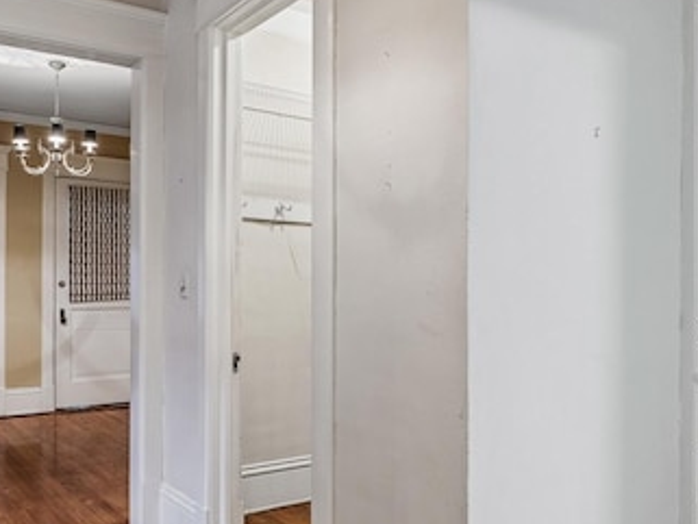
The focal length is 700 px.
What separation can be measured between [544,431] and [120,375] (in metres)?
5.78

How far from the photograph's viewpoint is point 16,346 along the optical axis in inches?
248

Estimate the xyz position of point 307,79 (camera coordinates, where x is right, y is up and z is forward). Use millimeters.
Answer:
(-239, 1031, 4016)

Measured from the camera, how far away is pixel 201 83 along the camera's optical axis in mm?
3039

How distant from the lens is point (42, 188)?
6495mm

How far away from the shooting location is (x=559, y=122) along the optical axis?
2.02m

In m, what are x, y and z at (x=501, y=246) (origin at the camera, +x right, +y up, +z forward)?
(0.40, 0.04, 1.85)

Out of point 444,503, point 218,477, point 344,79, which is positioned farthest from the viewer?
point 218,477

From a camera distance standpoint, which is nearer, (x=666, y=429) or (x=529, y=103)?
(x=529, y=103)

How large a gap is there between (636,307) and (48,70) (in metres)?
4.42

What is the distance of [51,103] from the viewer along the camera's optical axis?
19.5 feet

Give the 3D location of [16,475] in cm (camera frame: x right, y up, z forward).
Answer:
(-212, -136, 432)

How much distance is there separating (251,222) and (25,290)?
3.63 m

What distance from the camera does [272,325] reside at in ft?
12.6

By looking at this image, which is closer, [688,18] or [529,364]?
[529,364]

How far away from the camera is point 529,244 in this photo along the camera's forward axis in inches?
75.8

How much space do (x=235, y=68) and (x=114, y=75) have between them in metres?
2.56

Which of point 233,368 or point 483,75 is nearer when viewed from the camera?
point 483,75

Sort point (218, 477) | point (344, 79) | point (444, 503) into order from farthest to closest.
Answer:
point (218, 477)
point (344, 79)
point (444, 503)

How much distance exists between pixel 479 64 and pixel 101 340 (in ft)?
19.2

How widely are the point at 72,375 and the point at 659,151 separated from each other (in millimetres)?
5835

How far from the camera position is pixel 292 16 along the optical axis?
387 cm

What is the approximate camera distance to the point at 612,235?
85.4 inches
